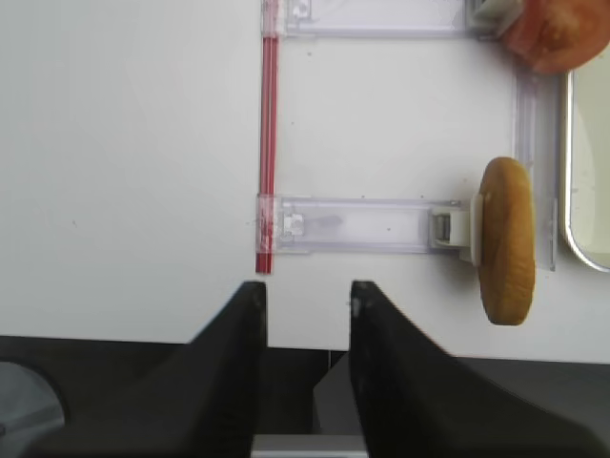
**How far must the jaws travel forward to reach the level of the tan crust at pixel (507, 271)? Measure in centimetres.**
8.8

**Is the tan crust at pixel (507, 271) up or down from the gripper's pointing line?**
down

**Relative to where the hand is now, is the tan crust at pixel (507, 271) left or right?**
right

